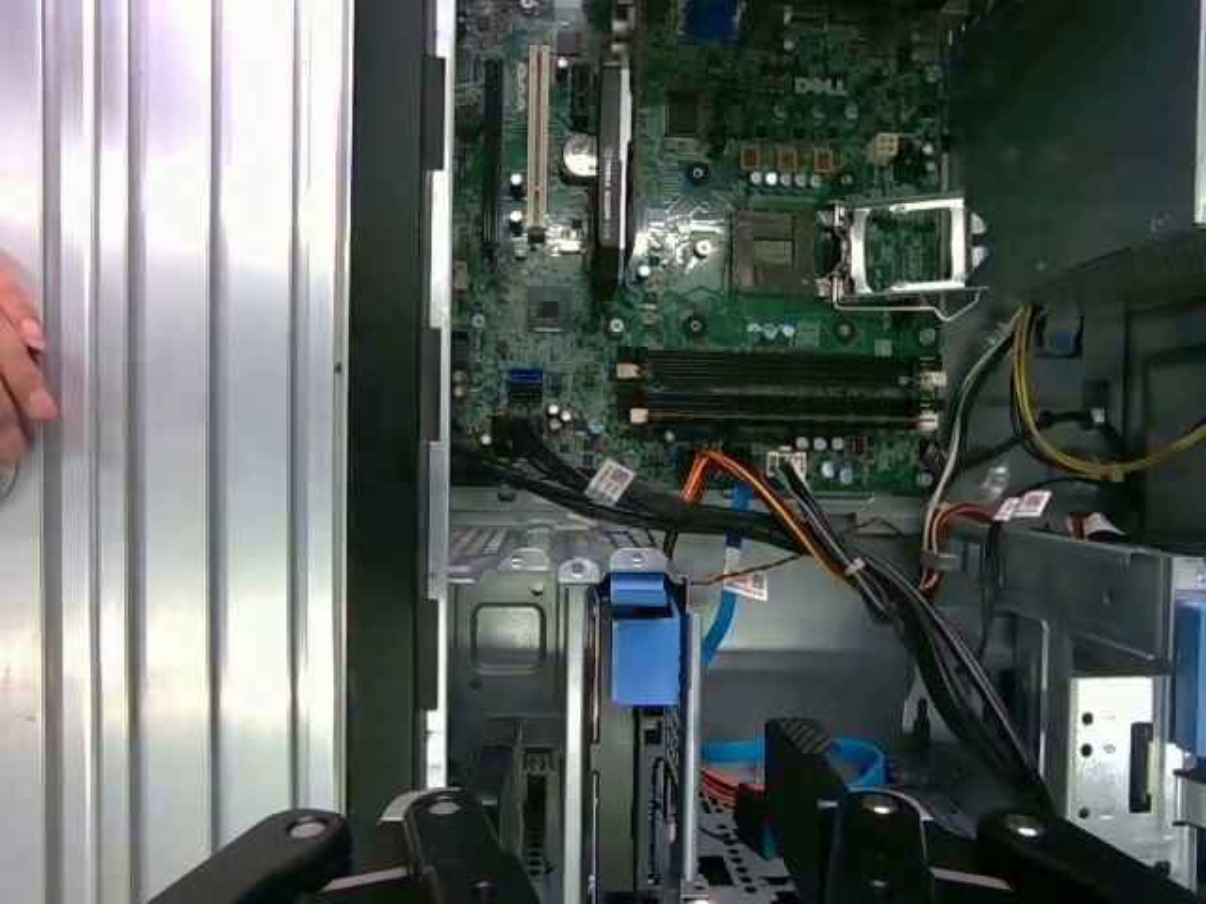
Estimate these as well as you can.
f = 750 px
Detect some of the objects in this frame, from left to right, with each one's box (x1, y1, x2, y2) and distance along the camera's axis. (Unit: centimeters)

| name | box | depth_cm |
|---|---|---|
| green motherboard | [450, 0, 944, 495] | 36.4 |
| black cable bundle | [456, 422, 1051, 810] | 27.9 |
| blue plastic latch | [611, 573, 682, 706] | 22.6 |
| blue cable | [701, 482, 750, 669] | 31.7 |
| yellow cable | [1012, 305, 1206, 478] | 35.3 |
| blue plastic latch | [1038, 315, 1084, 358] | 38.8 |
| blue plastic latch | [1172, 597, 1206, 757] | 22.7 |

